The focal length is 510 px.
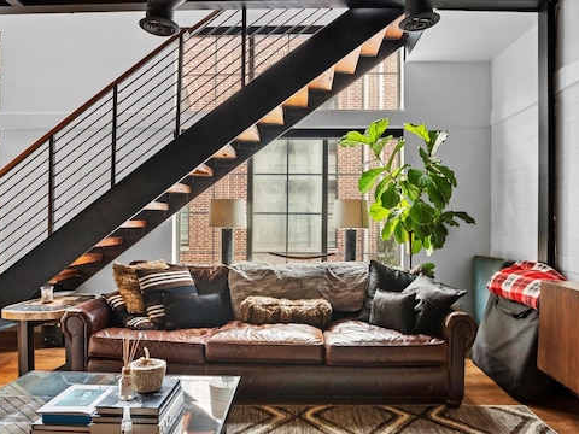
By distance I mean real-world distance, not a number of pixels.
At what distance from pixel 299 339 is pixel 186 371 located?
2.56ft

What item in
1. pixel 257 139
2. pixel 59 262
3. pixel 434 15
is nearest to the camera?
pixel 434 15

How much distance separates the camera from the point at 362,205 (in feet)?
15.0

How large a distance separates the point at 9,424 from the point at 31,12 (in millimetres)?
3416

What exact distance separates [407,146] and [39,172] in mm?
3907

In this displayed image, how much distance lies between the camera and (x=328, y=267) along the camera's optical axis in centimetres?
412

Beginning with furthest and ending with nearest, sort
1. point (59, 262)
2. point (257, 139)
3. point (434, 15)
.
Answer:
point (257, 139) > point (59, 262) > point (434, 15)

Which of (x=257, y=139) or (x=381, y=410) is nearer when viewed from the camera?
(x=381, y=410)

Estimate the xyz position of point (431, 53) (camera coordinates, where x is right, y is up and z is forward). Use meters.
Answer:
(1.42, 1.63, 5.06)

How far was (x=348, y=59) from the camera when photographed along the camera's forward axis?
420 cm

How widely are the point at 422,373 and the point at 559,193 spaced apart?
176cm

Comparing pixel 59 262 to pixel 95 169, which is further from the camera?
pixel 95 169

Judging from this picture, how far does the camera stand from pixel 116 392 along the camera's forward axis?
207cm

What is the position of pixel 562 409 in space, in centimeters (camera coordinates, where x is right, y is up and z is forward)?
(178, -125, 330)

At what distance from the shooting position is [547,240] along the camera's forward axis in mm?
3868

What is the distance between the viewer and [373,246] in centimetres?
547

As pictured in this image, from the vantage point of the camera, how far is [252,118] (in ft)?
12.9

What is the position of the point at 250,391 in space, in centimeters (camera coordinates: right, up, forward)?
(-26, -114, 331)

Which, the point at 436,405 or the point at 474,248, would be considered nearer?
the point at 436,405

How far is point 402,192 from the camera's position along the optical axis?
4488 mm

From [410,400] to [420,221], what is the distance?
158cm

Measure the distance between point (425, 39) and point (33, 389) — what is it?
4.19m

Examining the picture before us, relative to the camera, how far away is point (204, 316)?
370cm
